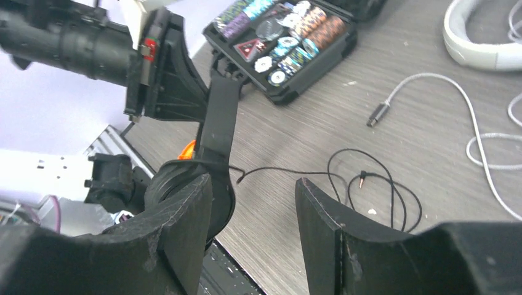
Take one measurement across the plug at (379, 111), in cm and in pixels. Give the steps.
Actual size ≈ 5.1 cm
Edge pixels: (368, 126), (387, 102)
Size in pixels = √((387 - 368)² + (126 - 102)²) = 31 px
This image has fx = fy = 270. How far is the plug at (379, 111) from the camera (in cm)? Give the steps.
Depth = focal length · actual size / size in pixels = 270 · 5.1 / 31 = 44.4 cm
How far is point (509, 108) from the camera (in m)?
0.372
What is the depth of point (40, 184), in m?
0.390
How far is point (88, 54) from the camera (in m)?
0.232
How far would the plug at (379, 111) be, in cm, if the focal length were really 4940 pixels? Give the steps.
Depth = focal length · actual size / size in pixels = 4940 · 5.1 / 31 = 812.7 cm
